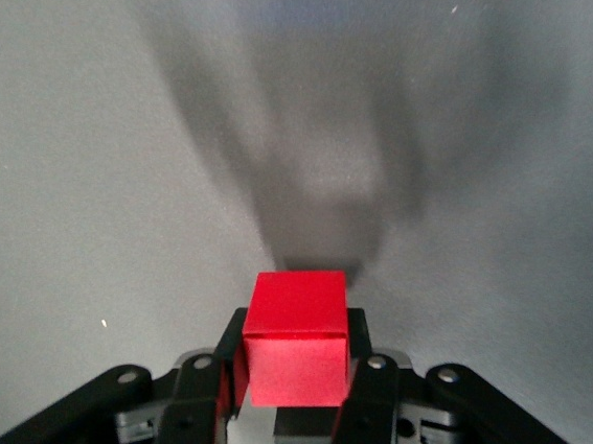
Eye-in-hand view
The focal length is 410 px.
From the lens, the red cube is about 12.9 cm away.
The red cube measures 3.3 cm across.
